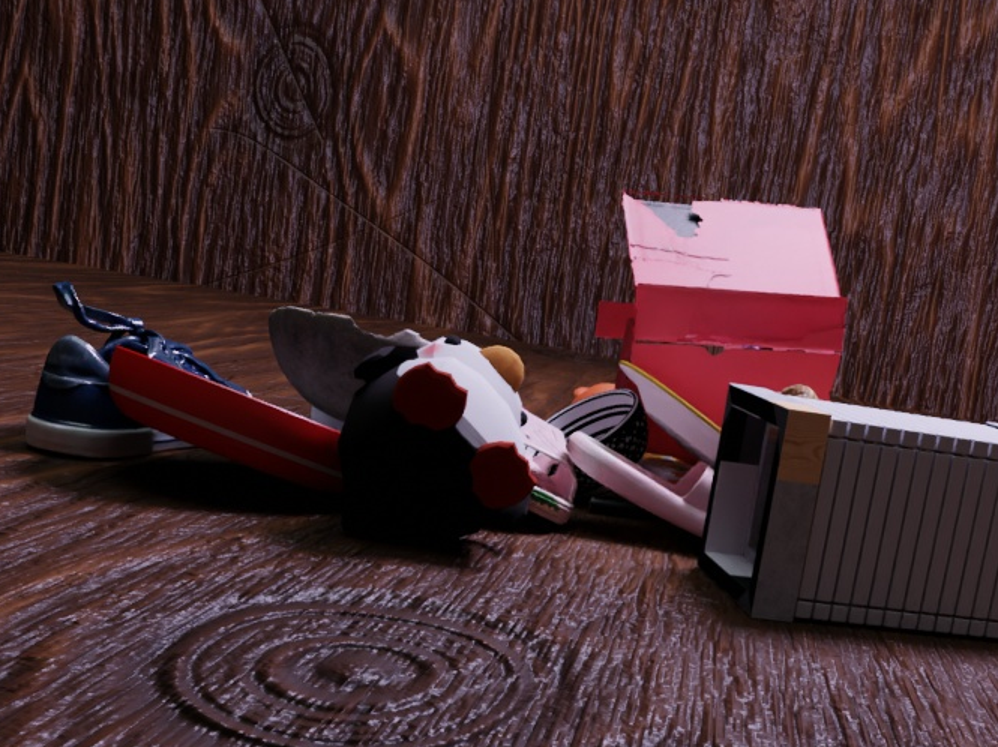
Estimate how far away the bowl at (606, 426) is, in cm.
126.9
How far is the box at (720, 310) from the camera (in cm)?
134.1
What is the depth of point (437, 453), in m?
0.950
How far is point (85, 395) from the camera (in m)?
1.127
